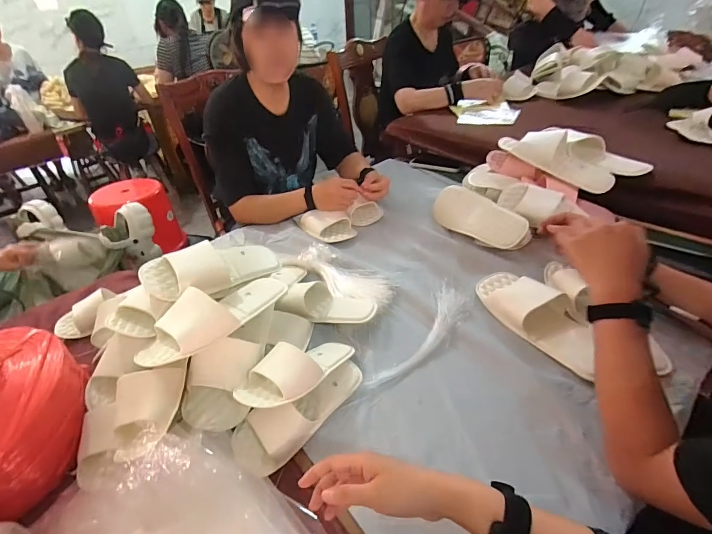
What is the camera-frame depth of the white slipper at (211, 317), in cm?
58.6
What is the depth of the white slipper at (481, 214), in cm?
85.5
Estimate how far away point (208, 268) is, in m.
0.642
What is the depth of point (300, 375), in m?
0.545
